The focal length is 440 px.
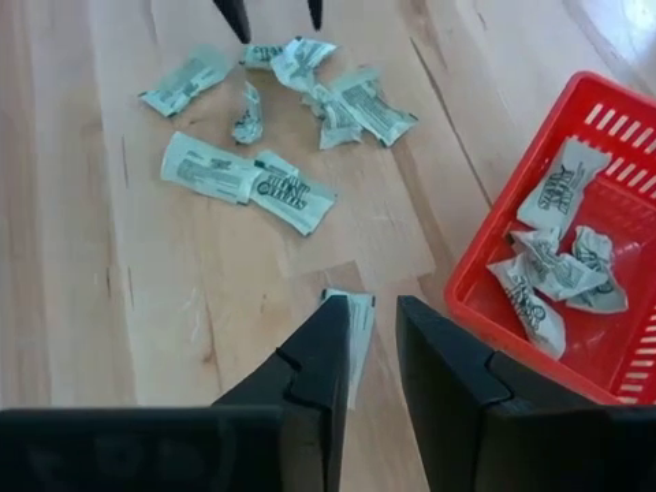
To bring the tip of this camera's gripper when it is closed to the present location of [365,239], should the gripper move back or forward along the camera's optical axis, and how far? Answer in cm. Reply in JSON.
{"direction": "forward", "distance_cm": 15.3}

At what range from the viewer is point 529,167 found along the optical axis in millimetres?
219

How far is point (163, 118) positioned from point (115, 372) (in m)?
0.163

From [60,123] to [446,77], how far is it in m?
0.262

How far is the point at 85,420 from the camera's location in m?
0.035

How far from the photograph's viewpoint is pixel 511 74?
29.9 centimetres

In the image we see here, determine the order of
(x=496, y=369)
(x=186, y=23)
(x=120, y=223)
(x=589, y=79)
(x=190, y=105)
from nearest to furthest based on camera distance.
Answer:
(x=496, y=369), (x=589, y=79), (x=120, y=223), (x=190, y=105), (x=186, y=23)

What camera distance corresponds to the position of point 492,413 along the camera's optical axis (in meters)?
0.060

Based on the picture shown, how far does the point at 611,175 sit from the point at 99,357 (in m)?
0.311

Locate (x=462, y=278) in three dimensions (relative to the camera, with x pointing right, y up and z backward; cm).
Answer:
(6.0, -1.4, -19.6)

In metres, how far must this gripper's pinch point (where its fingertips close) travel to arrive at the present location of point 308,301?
0.144

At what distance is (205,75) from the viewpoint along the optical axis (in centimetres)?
30.7

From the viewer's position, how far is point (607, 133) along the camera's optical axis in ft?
0.798

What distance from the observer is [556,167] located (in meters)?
0.256

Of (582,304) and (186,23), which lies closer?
(582,304)

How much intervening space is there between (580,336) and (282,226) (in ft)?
0.576

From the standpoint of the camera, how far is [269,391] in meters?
0.062

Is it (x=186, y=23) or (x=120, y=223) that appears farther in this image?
(x=186, y=23)

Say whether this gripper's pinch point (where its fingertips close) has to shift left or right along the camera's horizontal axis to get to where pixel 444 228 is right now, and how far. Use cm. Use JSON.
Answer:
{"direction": "right", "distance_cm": 5.5}

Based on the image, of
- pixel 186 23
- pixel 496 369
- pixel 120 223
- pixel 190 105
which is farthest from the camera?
pixel 186 23

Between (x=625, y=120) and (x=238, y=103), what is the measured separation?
232 mm

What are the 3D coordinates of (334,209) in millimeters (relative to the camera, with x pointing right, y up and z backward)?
(4, 22, -269)

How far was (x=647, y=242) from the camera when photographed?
250 millimetres

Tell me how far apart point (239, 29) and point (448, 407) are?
0.261 meters

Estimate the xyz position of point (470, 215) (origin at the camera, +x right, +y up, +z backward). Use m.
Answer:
(0.085, 0.018, -0.264)

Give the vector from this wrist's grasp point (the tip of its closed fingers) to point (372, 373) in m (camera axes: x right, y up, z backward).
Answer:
(0.010, -0.049, -0.125)

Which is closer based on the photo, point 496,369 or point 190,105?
point 496,369
